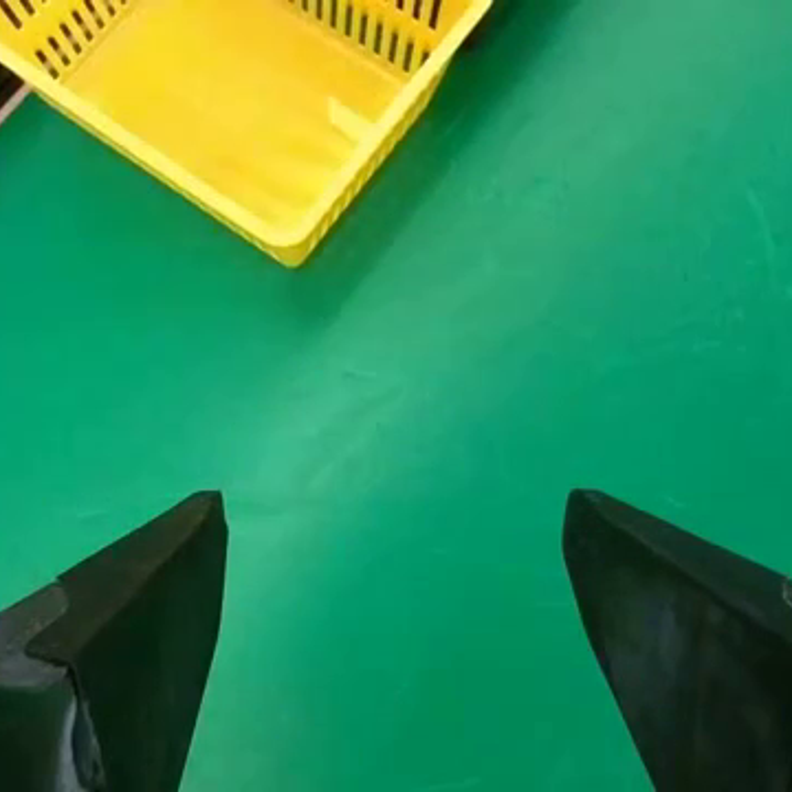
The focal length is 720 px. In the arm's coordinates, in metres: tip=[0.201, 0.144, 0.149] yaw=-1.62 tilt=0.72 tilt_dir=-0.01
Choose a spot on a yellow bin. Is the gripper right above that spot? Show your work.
Yellow bin: at (258, 97)
Where the gripper would land: (376, 607)
Error right in the picture ≈ -0.040 m
Error up in the picture ≈ 0.182 m
Picture right, in the arm's axes = (cos(yaw), sin(yaw)) = (cos(-1.62), sin(-1.62)) = (-0.049, -0.999)
Picture up, in the arm's axes = (-sin(yaw), cos(yaw)) = (0.999, -0.049)
Move = error right × picture right + error up × picture up = -0.040 × (-0.049, -0.999) + 0.182 × (0.999, -0.049) = (0.184, 0.031) m
Goal = tip + move = (0.201, 0.144) + (0.184, 0.031) = (0.385, 0.175) m
Distance to move = √(0.184² + 0.031²) = 0.187 m
Lined up (within 0.02 m)? 0.187 ≥ 0.02, so no
